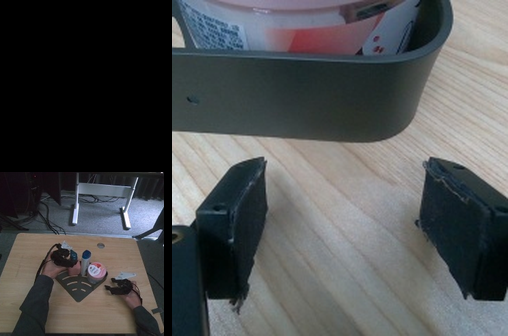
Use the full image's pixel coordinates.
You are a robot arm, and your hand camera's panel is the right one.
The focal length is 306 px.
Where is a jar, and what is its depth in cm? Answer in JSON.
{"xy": [298, 21], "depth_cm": 8.4}
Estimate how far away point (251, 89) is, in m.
0.102
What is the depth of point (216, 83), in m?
0.101
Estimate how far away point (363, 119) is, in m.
0.112
